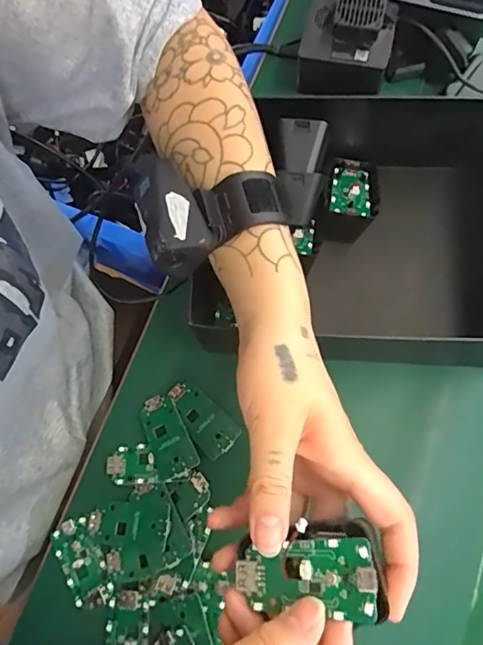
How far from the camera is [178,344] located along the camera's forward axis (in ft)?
1.328

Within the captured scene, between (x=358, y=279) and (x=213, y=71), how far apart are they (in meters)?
0.201

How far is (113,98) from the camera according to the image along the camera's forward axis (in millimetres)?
302

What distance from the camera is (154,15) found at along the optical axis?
0.289 m

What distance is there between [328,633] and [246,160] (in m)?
0.244

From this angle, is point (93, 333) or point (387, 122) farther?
point (93, 333)

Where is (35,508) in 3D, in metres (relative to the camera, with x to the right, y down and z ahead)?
(-0.166, 0.149, 0.395)

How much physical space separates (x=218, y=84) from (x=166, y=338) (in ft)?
0.655

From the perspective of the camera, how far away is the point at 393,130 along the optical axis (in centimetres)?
39.6

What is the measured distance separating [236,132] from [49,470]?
294mm

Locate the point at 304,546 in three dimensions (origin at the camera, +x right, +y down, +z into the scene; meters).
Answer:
(0.029, 0.102, 0.225)

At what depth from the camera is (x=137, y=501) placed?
367 mm

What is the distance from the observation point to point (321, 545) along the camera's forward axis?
222 mm

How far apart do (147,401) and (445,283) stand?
10.12 inches

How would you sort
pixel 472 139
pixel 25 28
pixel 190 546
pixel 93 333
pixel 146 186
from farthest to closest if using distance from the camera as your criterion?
pixel 93 333
pixel 472 139
pixel 190 546
pixel 146 186
pixel 25 28

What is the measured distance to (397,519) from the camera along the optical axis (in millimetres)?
233

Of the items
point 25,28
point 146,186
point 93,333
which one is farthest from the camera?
point 93,333

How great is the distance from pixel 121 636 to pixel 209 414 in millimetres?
166

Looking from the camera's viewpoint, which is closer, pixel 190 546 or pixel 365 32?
pixel 190 546

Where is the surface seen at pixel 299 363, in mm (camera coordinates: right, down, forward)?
(30, 21, 249)

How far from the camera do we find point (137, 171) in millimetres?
608

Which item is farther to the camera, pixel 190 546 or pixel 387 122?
pixel 387 122

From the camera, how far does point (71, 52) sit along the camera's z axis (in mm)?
271
